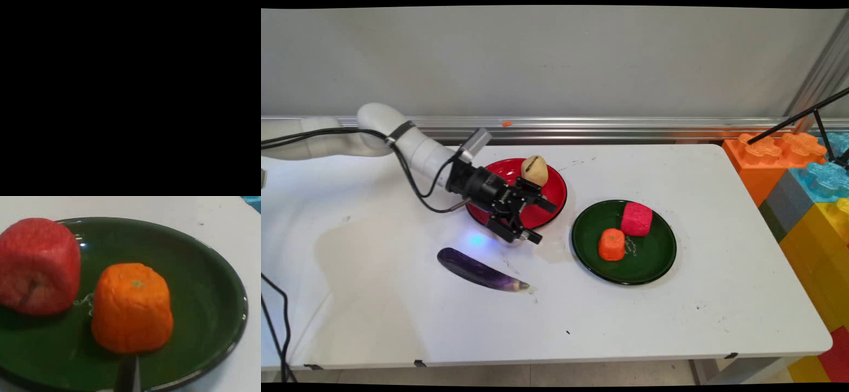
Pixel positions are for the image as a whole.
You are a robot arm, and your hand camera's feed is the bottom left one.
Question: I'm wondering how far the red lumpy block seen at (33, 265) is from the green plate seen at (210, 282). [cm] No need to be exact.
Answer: 15 centimeters.

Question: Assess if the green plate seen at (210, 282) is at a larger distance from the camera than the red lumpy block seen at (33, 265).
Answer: Yes.

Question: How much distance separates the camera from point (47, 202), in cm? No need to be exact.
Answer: 52 centimeters.

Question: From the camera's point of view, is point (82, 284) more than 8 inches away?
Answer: Yes.

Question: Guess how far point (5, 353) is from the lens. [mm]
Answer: 311 millimeters.

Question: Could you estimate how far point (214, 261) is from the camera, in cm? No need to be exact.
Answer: 38 centimeters.

